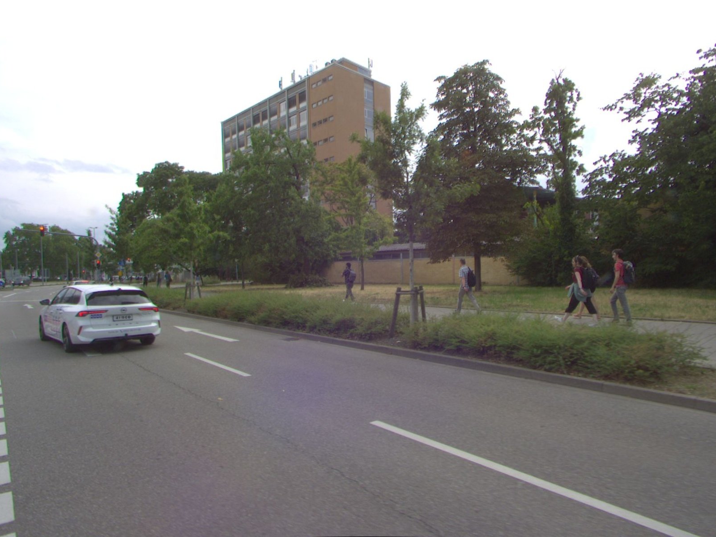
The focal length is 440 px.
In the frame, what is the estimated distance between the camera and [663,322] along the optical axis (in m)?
10.5

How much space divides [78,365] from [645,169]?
2153cm

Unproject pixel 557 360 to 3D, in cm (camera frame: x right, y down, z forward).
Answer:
(293, 130, 639)

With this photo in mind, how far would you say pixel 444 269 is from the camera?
3501 centimetres

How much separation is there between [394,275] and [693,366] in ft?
107

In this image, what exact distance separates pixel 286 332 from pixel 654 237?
733 inches

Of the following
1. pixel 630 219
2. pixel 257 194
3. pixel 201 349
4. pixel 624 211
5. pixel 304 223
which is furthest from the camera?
pixel 257 194

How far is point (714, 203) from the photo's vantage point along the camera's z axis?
1676cm

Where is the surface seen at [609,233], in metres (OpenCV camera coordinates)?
(13.90, -1.84, 24.07)

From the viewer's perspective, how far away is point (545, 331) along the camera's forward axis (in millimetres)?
6959

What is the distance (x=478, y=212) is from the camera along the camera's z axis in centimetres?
2082

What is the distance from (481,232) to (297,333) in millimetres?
11748

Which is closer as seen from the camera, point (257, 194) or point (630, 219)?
point (630, 219)

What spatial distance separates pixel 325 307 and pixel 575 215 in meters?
20.3

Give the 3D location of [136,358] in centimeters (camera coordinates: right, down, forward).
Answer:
(-431, 168, 856)

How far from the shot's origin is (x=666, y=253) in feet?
68.8

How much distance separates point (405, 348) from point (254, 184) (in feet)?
80.2

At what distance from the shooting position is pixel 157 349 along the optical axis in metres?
9.73

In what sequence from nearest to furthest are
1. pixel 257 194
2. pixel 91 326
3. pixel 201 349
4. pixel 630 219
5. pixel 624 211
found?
pixel 91 326
pixel 201 349
pixel 630 219
pixel 624 211
pixel 257 194

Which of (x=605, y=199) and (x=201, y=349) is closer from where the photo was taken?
(x=201, y=349)

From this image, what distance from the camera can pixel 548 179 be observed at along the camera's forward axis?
24276mm

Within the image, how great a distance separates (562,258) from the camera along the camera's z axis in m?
26.4

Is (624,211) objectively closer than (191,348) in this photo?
No
